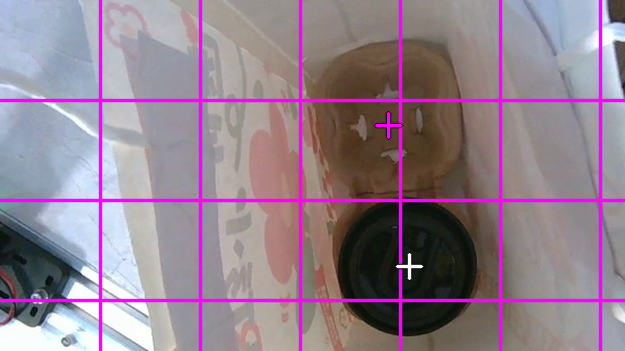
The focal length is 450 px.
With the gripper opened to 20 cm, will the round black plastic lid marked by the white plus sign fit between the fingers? Yes.
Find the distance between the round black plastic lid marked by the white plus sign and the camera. 27.4 cm.
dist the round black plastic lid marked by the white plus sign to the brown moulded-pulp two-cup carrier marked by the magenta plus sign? 14.7 cm.
